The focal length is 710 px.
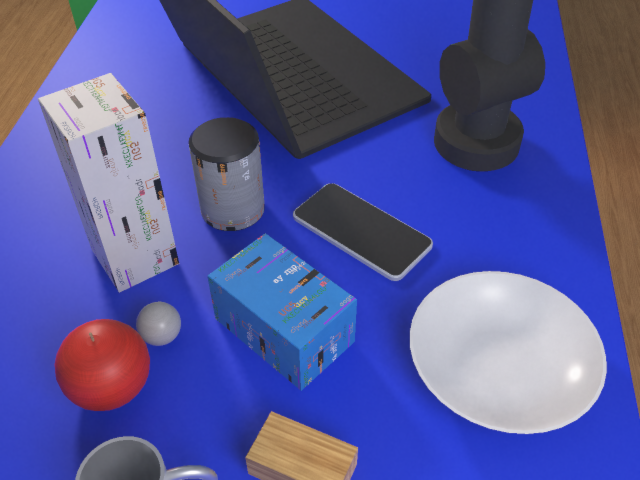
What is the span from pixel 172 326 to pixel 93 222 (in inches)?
4.91

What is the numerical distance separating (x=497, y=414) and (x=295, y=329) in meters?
0.198

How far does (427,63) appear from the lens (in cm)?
103.5

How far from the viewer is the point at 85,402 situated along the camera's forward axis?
2.019 feet

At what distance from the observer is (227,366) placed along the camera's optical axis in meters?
0.688

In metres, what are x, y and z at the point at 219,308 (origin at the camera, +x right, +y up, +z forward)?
(-0.099, -0.067, 0.700)

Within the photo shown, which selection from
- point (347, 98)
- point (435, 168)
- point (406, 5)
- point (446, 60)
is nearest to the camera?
point (446, 60)

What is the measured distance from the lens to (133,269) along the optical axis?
2.426 ft

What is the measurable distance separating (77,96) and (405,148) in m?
0.421

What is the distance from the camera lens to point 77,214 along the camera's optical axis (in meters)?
0.828

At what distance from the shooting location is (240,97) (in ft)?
3.113

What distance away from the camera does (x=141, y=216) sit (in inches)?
27.56

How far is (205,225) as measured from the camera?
81.6cm

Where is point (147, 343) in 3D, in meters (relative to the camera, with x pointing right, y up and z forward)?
(-0.171, -0.102, 0.706)

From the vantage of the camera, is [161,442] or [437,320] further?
[437,320]

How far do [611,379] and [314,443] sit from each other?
0.294 meters

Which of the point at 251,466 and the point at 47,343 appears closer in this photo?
the point at 251,466
